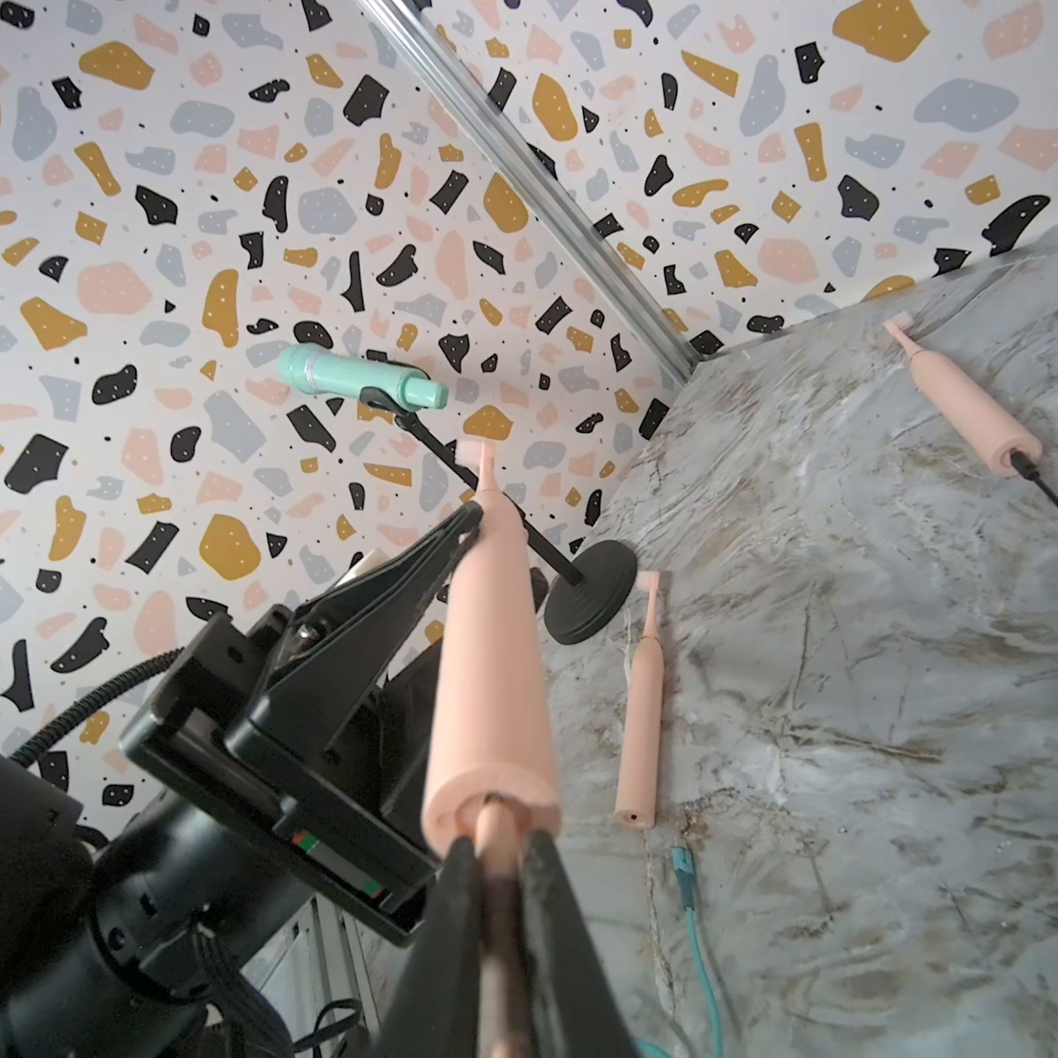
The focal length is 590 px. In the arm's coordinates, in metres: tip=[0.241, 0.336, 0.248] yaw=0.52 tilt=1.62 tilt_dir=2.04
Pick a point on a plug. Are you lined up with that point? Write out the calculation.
Plug: at (497, 815)
Going straight down, the gripper lands at: (507, 864)
Offset right in the image ≈ 0.004 m
Offset up in the image ≈ 0.002 m
Image right, in the arm's axes = (cos(yaw), sin(yaw)) = (cos(0.52), sin(0.52)) = (0.868, 0.497)
Image up, in the arm's axes = (-sin(yaw), cos(yaw)) = (-0.497, 0.868)
Move = offset right × image right + offset up × image up = 0.004 × (0.868, 0.497) + 0.002 × (-0.497, 0.868) = (0.002, 0.004) m
Goal = tip + move = (0.241, 0.336) + (0.002, 0.004) = (0.243, 0.340) m
Distance to move = √(0.002² + 0.004²) = 0.004 m
Lined up (within 0.02 m)? 0.004 < 0.02, so yes
